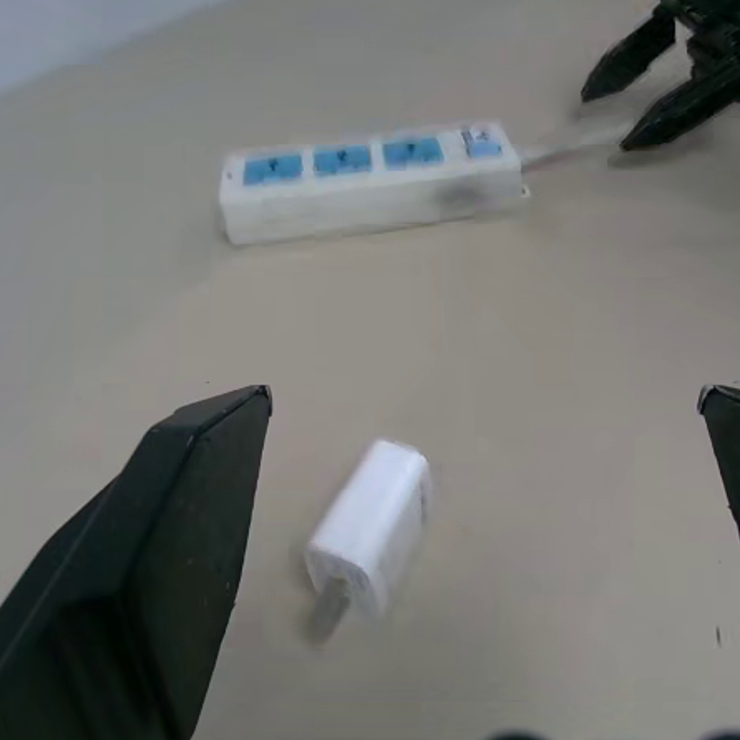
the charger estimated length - 6.8 cm
